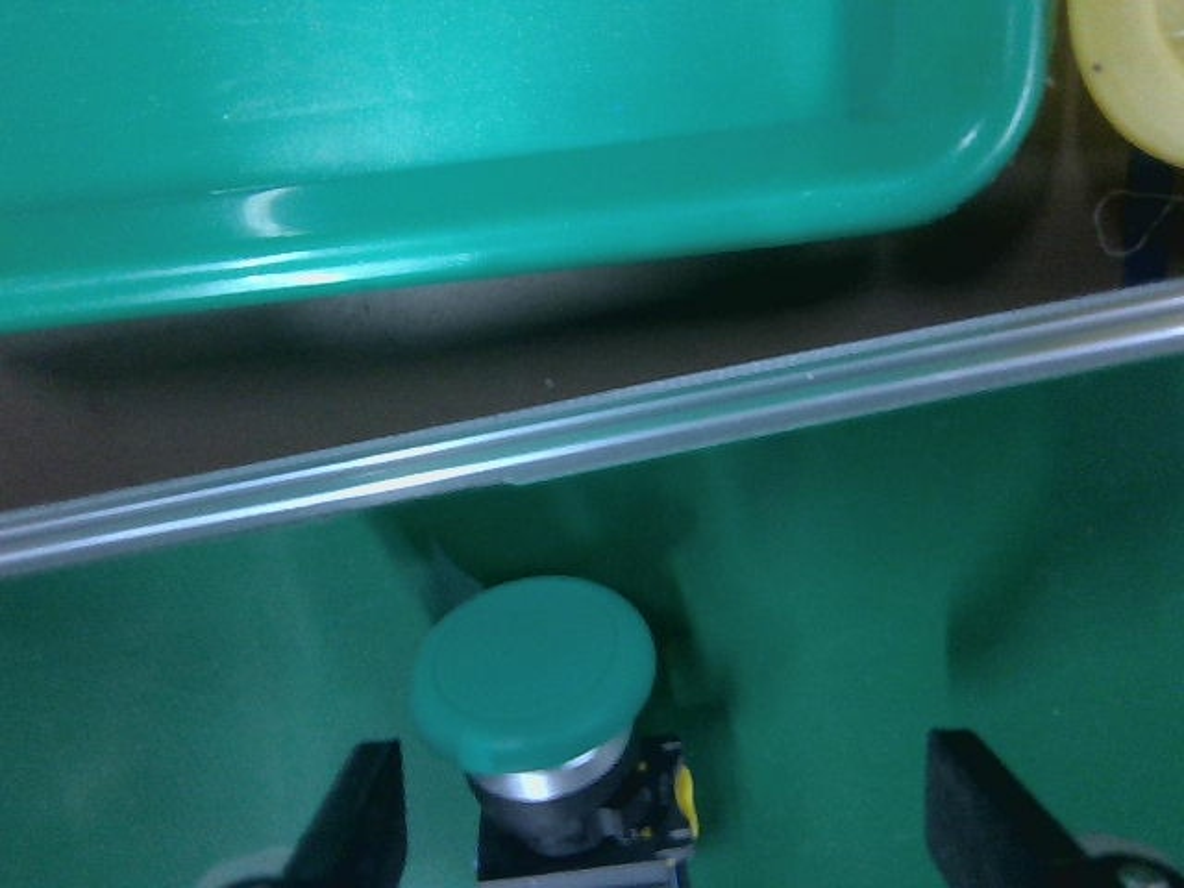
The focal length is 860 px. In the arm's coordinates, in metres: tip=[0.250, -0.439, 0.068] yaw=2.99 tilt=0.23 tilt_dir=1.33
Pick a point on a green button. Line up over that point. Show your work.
Green button: pixel (537, 670)
Spot straight below the gripper: (659, 753)
Offset right in the image ≈ -0.020 m
Offset up in the image ≈ 0.026 m
Image right, in the arm's axes = (cos(yaw), sin(yaw)) = (cos(2.99), sin(2.99)) = (-0.989, 0.151)
Image up, in the arm's axes = (-sin(yaw), cos(yaw)) = (-0.151, -0.989)
Move = offset right × image right + offset up × image up = -0.020 × (-0.989, 0.151) + 0.026 × (-0.151, -0.989) = (0.016, -0.029) m
Goal = tip + move = (0.250, -0.439) + (0.016, -0.029) = (0.266, -0.468) m
Distance to move = √(0.016² + (-0.029)²) = 0.033 m
Already lined up (within 0.02 m)? 0.033 ≥ 0.02, so no
